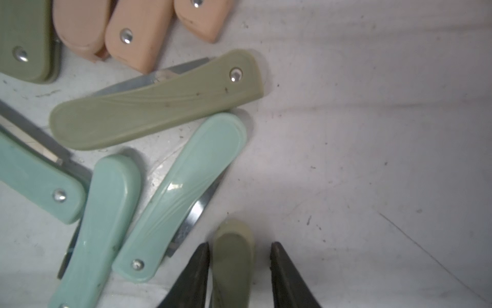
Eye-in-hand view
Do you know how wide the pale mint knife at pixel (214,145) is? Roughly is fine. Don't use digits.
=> Eighteen millimetres.
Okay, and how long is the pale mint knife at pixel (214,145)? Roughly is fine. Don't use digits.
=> Ninety-three millimetres.
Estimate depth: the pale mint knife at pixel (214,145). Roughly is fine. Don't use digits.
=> Eighty millimetres.
